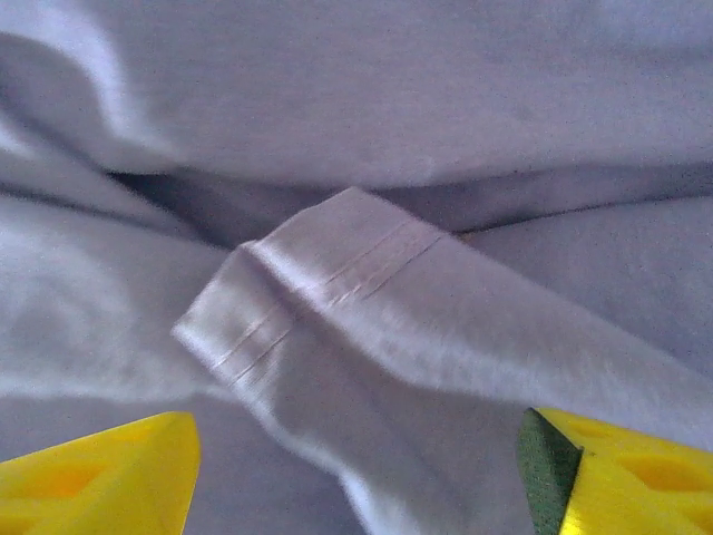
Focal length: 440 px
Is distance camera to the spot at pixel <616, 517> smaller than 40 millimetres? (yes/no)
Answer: no
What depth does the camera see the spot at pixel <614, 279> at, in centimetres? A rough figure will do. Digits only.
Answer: 14
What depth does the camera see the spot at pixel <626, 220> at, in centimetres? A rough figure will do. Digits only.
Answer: 13
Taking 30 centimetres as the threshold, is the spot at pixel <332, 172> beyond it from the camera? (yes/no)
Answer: no
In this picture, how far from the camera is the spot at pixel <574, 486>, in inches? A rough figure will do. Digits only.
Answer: 3
